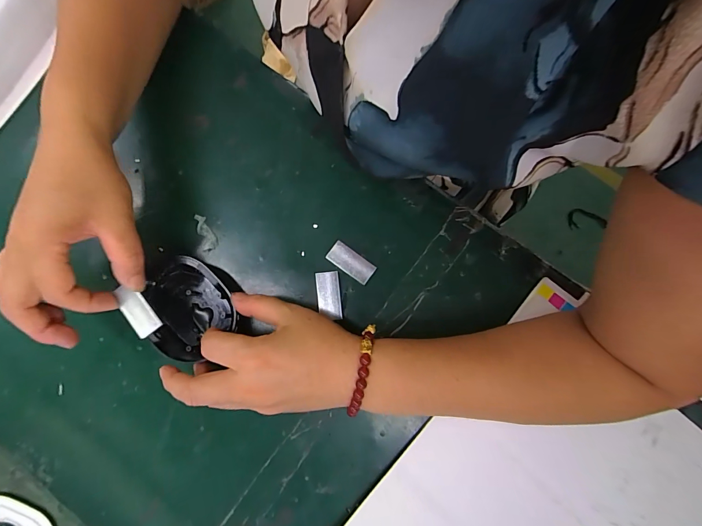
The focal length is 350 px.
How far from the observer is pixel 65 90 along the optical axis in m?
0.243

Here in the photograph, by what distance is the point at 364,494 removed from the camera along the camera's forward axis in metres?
0.290

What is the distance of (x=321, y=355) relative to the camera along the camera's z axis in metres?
0.243

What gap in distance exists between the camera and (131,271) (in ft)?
0.831

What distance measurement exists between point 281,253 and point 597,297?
24.4 centimetres

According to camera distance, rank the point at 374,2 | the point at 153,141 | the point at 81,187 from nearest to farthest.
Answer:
the point at 374,2 → the point at 81,187 → the point at 153,141

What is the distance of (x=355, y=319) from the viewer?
303 mm

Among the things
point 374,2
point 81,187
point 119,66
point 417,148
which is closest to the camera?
point 374,2

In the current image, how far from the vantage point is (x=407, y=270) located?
1.017ft

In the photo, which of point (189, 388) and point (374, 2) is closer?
point (374, 2)

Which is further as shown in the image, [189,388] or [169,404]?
[169,404]

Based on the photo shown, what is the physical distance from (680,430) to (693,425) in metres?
0.012

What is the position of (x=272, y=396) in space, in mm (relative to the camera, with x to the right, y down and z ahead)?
(-54, 92, 240)

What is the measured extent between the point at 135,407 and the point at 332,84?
30.5cm

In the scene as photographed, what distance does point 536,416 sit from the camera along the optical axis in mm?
244

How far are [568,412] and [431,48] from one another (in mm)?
242

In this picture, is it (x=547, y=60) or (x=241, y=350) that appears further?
(x=241, y=350)

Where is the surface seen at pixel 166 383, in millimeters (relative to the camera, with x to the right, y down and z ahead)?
(-134, 87, 253)

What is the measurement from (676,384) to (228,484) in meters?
0.327

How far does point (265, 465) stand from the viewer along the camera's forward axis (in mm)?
290

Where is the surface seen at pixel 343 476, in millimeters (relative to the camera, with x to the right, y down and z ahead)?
(-7, 179, 292)

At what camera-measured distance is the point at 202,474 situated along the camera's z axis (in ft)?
0.953

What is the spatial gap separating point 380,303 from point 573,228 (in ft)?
3.449
